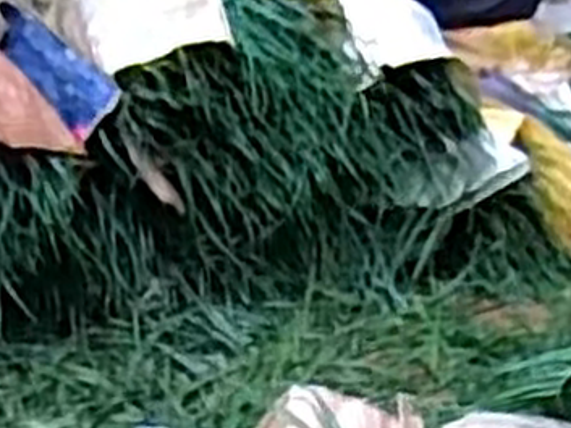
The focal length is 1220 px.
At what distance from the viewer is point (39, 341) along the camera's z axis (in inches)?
66.34

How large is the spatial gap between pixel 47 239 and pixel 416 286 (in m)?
0.625

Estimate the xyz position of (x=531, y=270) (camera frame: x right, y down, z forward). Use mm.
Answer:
(425, 100, 2158)

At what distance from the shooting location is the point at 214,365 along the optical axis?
1.640 meters

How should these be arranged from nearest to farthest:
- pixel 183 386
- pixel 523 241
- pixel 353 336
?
pixel 183 386, pixel 353 336, pixel 523 241

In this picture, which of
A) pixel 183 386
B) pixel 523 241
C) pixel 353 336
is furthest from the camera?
pixel 523 241

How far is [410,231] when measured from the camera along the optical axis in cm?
201.8

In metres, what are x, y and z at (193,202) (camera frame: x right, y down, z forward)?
(-0.135, -0.016, 1.787)

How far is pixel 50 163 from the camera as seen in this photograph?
5.357 ft

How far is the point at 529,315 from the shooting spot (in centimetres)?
204.2

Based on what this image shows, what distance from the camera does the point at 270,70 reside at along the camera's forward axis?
1.802 metres

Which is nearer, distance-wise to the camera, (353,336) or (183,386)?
(183,386)

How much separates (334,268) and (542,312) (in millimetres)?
420

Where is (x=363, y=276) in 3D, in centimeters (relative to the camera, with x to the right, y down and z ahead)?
(12.0, 9.9, 191.5)

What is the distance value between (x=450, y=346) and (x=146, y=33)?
0.640 metres

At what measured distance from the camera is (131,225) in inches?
69.71

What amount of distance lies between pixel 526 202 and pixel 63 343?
90.9 cm

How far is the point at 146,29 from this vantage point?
6.060 ft

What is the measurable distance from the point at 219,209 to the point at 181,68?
0.212 m

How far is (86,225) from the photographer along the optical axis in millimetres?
1723

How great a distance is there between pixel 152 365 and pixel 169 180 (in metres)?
0.292

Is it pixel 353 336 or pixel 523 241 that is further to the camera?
pixel 523 241
